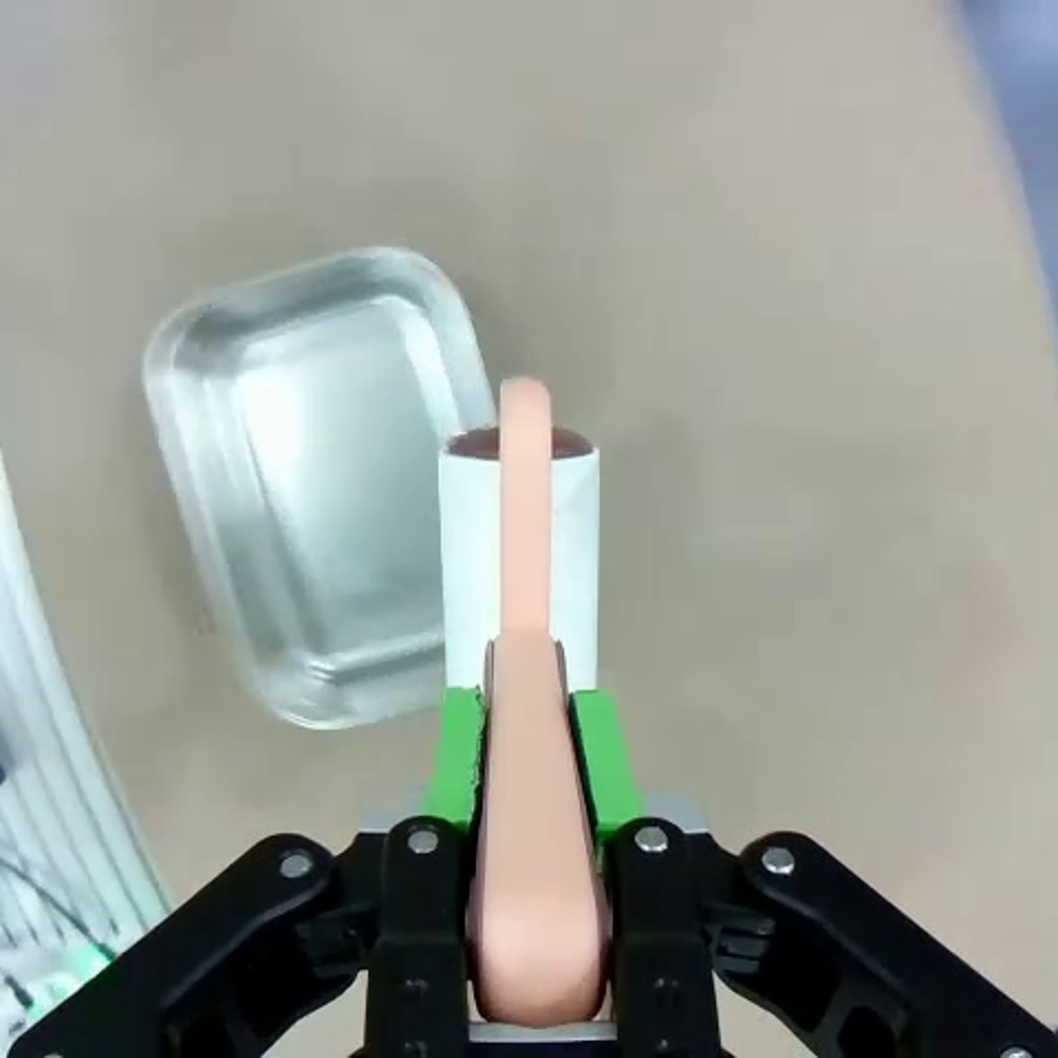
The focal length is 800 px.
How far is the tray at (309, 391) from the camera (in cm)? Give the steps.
Physical size: about 19.0 cm
Opposite edges: (283, 273), (410, 709)
Size in the image = sqrt((410 - 283)^2 + (709 - 273)^2) = 454 px
Depth = focal length * physical size / size in the image = 800 * 19.0 / 454 = 33.5 cm
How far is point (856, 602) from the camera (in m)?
0.416
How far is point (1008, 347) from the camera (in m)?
0.411
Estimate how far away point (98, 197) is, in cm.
33.4
